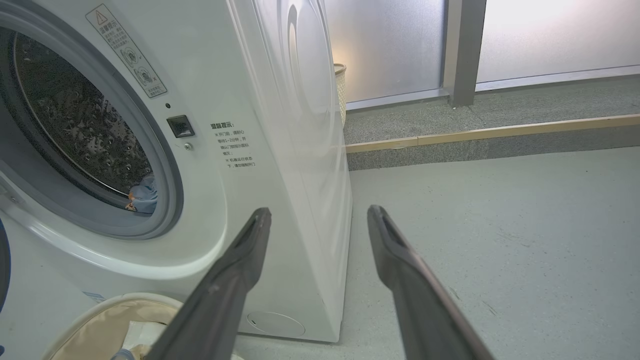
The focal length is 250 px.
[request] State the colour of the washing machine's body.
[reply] The washing machine's body is white.
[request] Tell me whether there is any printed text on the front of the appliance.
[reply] Yes, there is printed text on the front of the appliance.
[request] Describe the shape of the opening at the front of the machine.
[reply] Round, like a circle.
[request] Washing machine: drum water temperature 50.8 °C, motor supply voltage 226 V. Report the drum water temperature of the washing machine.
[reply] 50.8 °C
[request] The point at 58,158 closer than the grey warning sticker at 127,50?
[reply] no
